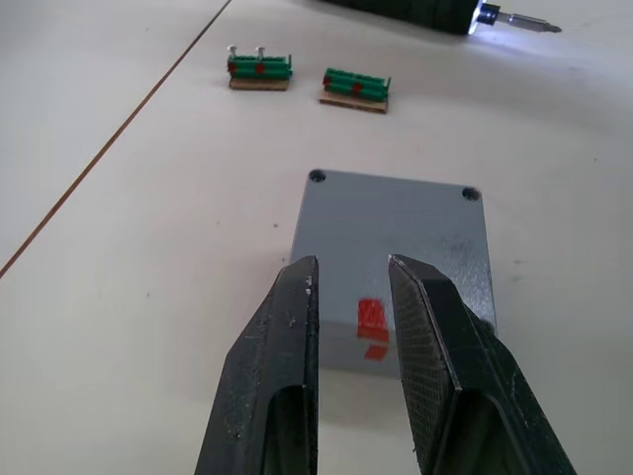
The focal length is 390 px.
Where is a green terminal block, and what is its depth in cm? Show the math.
Position in the image: (339, 81)
Opposite edges: (323, 80), (388, 90)
Span in the image = √((388 - 323)² + (90 - 80)²) = 66 px
Actual span ≈ 4.7 cm
Distance from the camera = focal length × actual span / span in the image = 390 × 4.7 / 66 = 27.8 cm
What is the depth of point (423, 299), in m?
0.073
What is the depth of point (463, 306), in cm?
7.1
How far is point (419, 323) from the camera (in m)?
0.073
